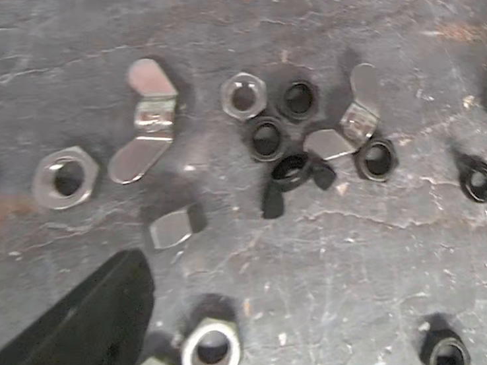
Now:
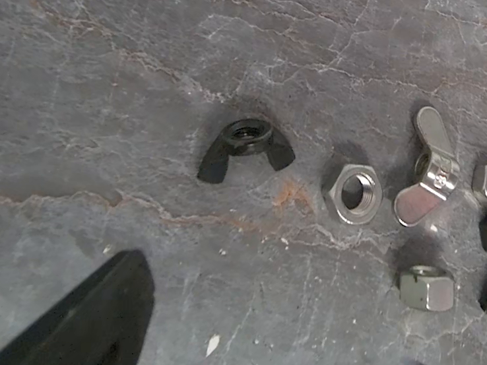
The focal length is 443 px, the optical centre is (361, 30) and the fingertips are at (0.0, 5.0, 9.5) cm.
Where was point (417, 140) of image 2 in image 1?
[137, 97]
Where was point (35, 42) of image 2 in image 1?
out of view
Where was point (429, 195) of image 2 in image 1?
[150, 144]
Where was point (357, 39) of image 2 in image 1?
[40, 32]
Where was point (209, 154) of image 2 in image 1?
out of view
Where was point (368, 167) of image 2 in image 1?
[75, 148]
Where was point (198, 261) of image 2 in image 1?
out of view
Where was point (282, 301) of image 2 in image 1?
[29, 307]
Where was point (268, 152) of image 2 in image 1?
out of view
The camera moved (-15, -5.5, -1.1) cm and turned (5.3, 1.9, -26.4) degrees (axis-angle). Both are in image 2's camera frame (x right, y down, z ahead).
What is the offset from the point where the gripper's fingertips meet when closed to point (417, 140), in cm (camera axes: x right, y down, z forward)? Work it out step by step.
Match in image 1: (137, 97)
Lens distortion: small
Corrected for the turn = (137, 97) rotated by (-5.3, -1.9, 26.4) degrees = (101, 26)
Shift in x = 101 - 417 = -316 px
Pixels from centre = 101 - 361 = -260 px
Depth = (focal length * move right - pixels from centre * move ahead) / shift = (443 * (-15) - (-260) * (-1.1)) / (-316) = (-6645 - 286) / (-316) = -6931 / (-316) = 21.9 cm
Right of the camera ≈ 2.8 cm
Down from the camera ≈ 5.1 cm
From the fingertips = (right, down, depth) - fingertips = (2.8, 5.1, 21.9) - (0.0, 5.0, 9.5) = (2.8, 0.1, 12.4) cm
Would closing now pinch that exact spot? no
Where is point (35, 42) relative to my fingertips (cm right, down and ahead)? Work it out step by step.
Match in image 1: out of view, so can't triangulate
Estimated depth ≈ 16.8 cm
Right of the camera = (x - centre x) * depth / focal length = (35 - 361) * 16.8 / 443 = -12.4 cm
Down from the camera = (y - centre y) * depth / focal length = (42 - 30) * 16.8 / 443 = 0.5 cm
From the fingertips = (right, down, depth) - fingertips = (-12.4, 0.5, 16.8) - (0.0, 5.0, 9.5) = (-12.4, -4.5, 7.3) cm
Would closing now pinch that exact spot? no
